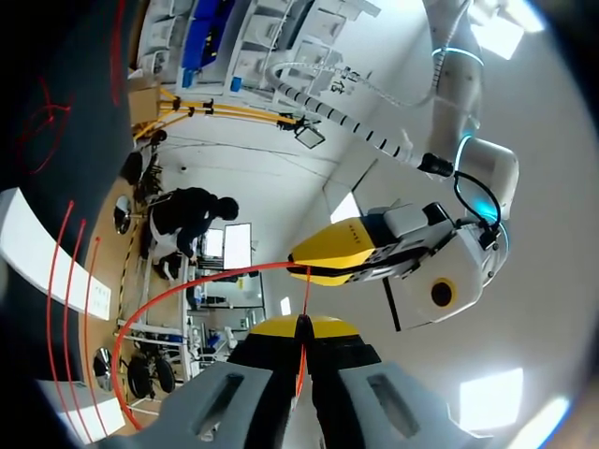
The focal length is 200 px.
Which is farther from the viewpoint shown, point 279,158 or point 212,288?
point 212,288

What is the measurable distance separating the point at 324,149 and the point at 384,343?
2.546 meters

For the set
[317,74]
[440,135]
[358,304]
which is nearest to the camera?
[440,135]

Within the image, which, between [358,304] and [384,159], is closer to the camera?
[384,159]

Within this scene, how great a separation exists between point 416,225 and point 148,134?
2.120 meters

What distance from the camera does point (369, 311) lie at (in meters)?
2.042

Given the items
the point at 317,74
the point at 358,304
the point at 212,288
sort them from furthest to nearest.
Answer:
1. the point at 212,288
2. the point at 358,304
3. the point at 317,74

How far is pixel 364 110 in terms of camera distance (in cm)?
207.7

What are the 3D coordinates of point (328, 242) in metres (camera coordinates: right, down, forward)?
(0.014, 0.008, 0.117)

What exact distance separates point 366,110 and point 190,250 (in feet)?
8.361

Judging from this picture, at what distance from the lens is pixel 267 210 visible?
11.602ft

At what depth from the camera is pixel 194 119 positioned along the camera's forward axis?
5.700ft

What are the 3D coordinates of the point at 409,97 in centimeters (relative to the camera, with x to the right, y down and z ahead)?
(112.7, -140.9, 155.0)

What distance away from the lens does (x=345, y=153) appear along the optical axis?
2.672 meters

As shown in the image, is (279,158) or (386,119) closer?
(386,119)

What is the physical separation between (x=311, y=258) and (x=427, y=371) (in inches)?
78.18

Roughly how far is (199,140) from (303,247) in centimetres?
253.8

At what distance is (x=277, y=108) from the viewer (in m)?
1.445

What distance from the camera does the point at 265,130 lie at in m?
2.130

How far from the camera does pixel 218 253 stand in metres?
2.248

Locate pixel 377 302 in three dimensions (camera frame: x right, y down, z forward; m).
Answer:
(0.794, 0.802, 1.936)

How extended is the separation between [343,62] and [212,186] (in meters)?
2.454

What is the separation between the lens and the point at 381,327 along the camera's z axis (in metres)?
1.826
